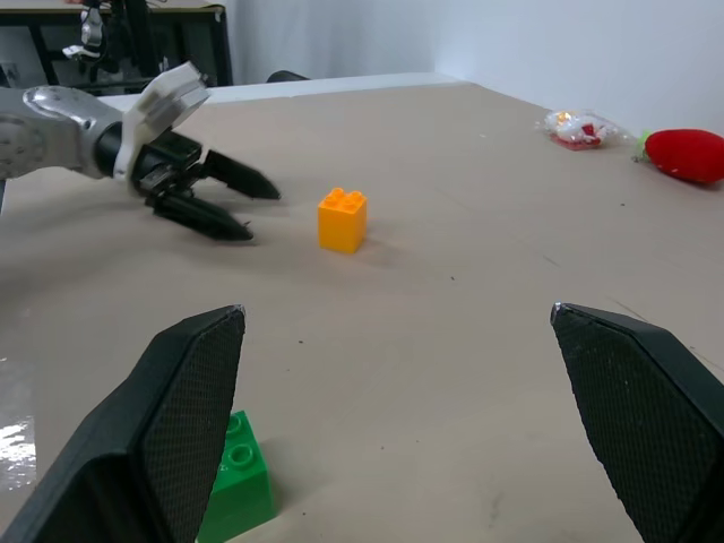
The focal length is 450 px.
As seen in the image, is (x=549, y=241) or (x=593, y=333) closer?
(x=593, y=333)

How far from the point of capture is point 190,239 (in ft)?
1.161

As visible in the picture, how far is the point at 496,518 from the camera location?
18.1 centimetres

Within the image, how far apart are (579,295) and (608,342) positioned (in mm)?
260

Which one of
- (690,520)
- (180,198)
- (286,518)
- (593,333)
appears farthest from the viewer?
(180,198)

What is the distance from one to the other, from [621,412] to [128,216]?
0.393 meters

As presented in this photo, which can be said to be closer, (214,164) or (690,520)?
(690,520)

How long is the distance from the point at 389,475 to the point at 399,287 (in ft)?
0.465

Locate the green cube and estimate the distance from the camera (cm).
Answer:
(238, 475), 16.4 cm

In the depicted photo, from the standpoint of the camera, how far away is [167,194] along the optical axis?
0.339 m

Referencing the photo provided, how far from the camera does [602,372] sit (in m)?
0.082

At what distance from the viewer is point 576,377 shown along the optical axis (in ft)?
0.302

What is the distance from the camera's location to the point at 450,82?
88.6 cm

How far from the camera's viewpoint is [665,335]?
0.248 ft

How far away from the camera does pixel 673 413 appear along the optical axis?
0.210 feet

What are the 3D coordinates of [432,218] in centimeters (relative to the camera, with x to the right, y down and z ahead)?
(6.8, -4.7, 40.0)

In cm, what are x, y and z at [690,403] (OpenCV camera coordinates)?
(4.6, 1.8, 6.1)

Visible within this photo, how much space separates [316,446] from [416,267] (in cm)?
16.6
